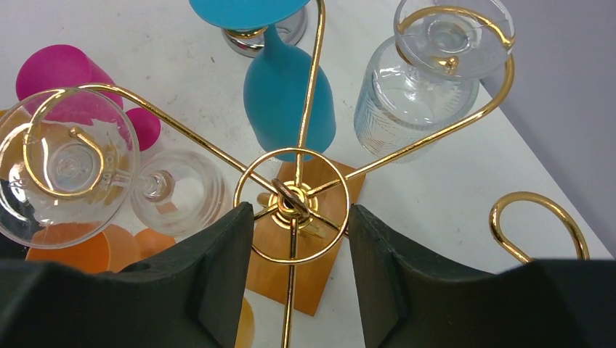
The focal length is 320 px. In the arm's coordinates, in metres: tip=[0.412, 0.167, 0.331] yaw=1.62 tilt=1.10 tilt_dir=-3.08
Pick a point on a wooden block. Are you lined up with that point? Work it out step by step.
Wooden block: pixel (268, 273)
Going straight down, the gripper lands at: (300, 215)
Error right in the picture ~ -0.054 m
Error up in the picture ~ -0.052 m
Picture right, in the arm's axes = (cos(yaw), sin(yaw)) = (cos(1.62), sin(1.62)) = (-0.049, 0.999)
Picture up, in the arm's axes = (-sin(yaw), cos(yaw)) = (-0.999, -0.049)
Move = error right * picture right + error up * picture up = -0.054 * (-0.049, 0.999) + (-0.052) * (-0.999, -0.049) = (0.055, -0.051) m
Goal = tip + move = (0.412, 0.167) + (0.055, -0.051) = (0.467, 0.116) m
Distance to move = sqrt(0.055**2 + (-0.051)**2) = 0.075 m
Lined up (within 0.02 m)? 0.075 >= 0.02, so no
